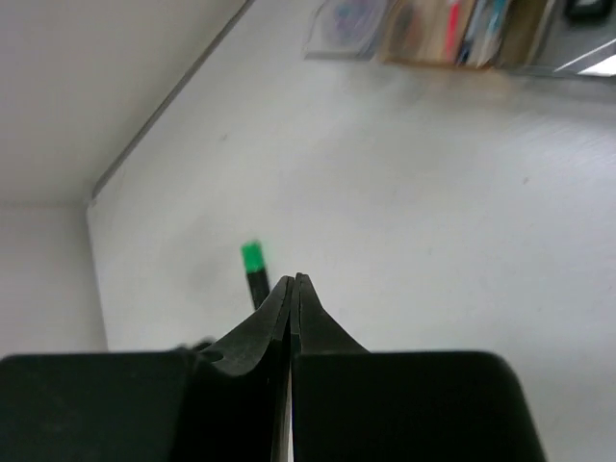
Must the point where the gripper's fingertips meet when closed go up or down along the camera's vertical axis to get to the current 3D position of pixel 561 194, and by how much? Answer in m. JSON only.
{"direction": "up", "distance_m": 0.045}

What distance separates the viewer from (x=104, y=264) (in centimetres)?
77.6

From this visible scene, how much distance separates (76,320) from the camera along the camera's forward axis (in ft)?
2.601

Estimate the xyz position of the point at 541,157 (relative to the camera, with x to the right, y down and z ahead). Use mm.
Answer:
(156, -52, 254)

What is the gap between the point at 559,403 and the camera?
0.821ft

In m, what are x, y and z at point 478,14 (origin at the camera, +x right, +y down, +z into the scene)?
(0.119, -0.155, 0.266)

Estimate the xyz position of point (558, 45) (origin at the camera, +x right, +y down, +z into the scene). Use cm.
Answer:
(16.1, -12.2, 24.3)

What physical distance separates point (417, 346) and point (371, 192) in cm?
13.9

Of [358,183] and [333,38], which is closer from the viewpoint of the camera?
[333,38]

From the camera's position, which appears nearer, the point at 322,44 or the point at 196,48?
the point at 322,44

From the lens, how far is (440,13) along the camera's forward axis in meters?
0.279

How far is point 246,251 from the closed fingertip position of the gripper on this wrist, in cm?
30.3

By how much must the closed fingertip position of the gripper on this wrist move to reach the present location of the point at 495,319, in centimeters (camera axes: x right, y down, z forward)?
(14.1, 4.3, 12.8)

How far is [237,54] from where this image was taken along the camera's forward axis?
0.472 meters

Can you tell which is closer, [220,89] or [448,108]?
[448,108]

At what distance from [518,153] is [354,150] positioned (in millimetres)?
140

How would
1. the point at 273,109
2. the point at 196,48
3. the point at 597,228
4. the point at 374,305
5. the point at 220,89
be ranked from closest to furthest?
the point at 597,228, the point at 374,305, the point at 273,109, the point at 220,89, the point at 196,48

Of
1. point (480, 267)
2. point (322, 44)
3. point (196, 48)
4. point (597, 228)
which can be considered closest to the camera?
point (597, 228)

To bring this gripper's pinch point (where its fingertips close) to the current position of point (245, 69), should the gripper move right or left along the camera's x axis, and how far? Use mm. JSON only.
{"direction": "left", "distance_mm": 73}

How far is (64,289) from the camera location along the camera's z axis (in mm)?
800

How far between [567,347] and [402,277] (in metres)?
0.125

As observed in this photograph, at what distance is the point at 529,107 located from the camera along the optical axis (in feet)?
0.848

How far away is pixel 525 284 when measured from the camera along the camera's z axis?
0.864 feet

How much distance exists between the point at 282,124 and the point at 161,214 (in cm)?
29.5

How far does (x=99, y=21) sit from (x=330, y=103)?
0.303m

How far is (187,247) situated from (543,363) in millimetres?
457

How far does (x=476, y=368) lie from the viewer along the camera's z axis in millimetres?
32
